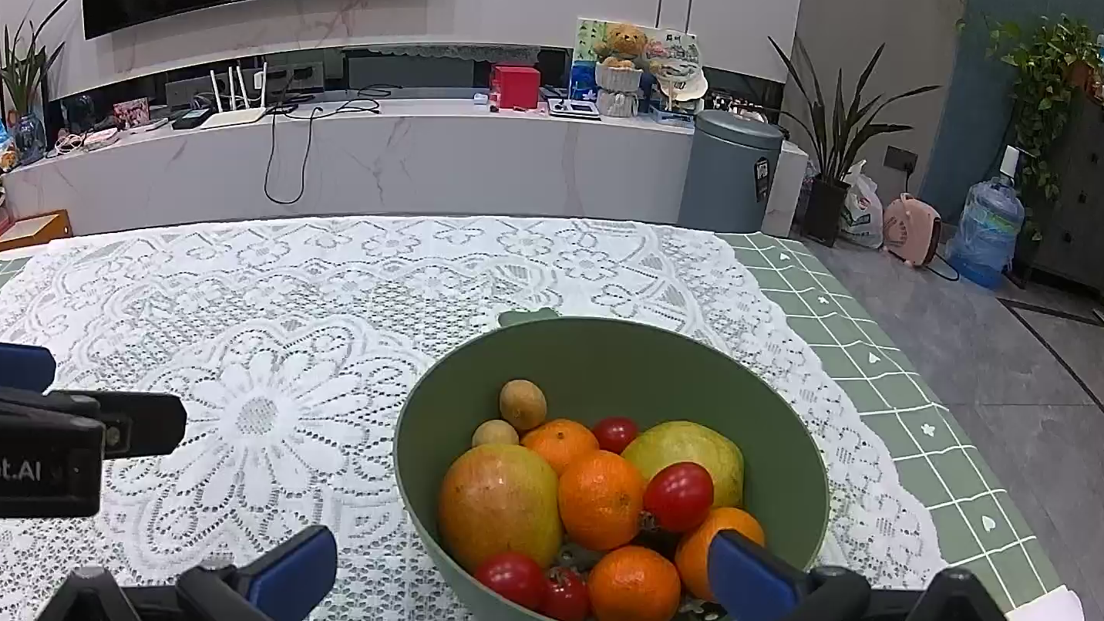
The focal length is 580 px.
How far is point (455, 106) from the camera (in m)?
1.55
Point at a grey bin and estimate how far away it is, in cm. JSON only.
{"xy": [734, 173], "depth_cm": 137.8}
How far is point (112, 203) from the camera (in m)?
1.49
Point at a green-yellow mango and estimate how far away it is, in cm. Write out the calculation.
Position in the image: (688, 451)
Opposite edges: (636, 438), (743, 480)
Span in the image = √((743 − 636)² + (480 − 438)²) = 115 px
True span ≈ 6.0 cm
Distance = focal length × true span ÷ span in the image = 580 × 6.0 ÷ 115 = 30.3 cm
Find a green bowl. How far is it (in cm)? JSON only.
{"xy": [610, 362], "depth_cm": 33.0}
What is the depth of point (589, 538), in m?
0.26
